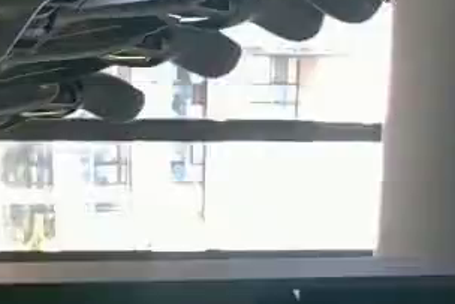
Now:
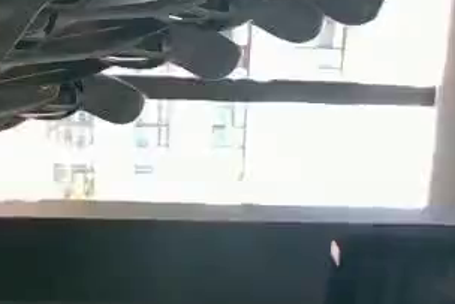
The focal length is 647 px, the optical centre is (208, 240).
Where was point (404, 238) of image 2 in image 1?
[324, 291]
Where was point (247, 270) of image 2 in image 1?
out of view
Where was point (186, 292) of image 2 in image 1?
out of view
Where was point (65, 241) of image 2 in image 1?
out of view
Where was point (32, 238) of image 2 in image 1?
out of view
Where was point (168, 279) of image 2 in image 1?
out of view
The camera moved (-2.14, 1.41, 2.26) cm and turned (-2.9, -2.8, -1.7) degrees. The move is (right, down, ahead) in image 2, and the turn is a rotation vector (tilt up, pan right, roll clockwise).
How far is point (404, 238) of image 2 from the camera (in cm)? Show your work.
Same point in image 1: (324, 291)
Lens distortion: small
Corrected for the turn = (324, 291) rotated by (2.9, 2.8, 1.7) degrees = (355, 262)
Parallax in x = 355 - 404 = -49 px
Pixels from centre = 355 - 208 = 147 px
Depth = (focal length * move right - pixels from centre * move ahead) / parallax = (647 * (-2.14) - 147 * 2.26) / (-49) = (-1384.58 - 332.22) / (-49) = -1716.8 / (-49) = 35.0 cm
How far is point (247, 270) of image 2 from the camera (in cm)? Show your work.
Same point in image 1: out of view, so can't triangulate
Estimated depth: about 34.3 cm
